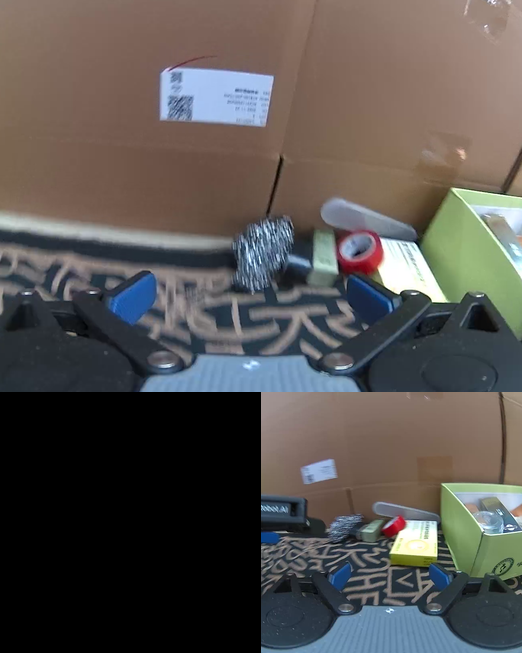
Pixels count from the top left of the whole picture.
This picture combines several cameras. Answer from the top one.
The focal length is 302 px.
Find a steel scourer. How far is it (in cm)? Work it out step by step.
Pixel: (263, 252)
Opposite edges: (262, 291), (263, 218)
Apparent span = sqrt((263 - 262)^2 + (291 - 218)^2) = 73 px
True span: about 6.1 cm
Depth = focal length * true span / apparent span = 302 * 6.1 / 73 = 25.2 cm
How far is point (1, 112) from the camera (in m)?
0.18
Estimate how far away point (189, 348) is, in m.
0.18
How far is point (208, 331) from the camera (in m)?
0.20
